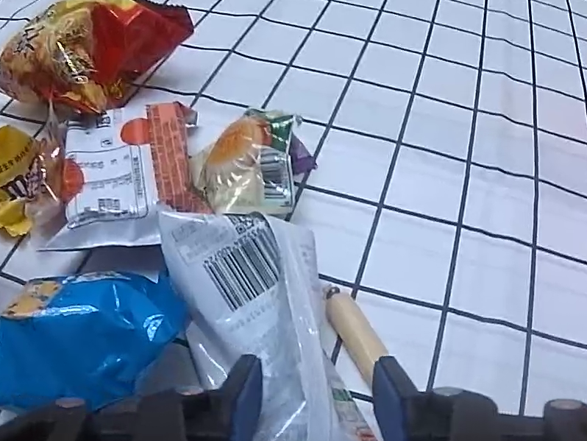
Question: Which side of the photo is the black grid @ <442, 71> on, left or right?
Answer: Right

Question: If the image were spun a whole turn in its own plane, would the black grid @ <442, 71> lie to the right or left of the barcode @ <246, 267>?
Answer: Right

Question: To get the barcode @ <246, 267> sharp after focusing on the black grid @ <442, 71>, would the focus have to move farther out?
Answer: No

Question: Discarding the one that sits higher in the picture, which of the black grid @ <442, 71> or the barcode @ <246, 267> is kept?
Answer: The barcode

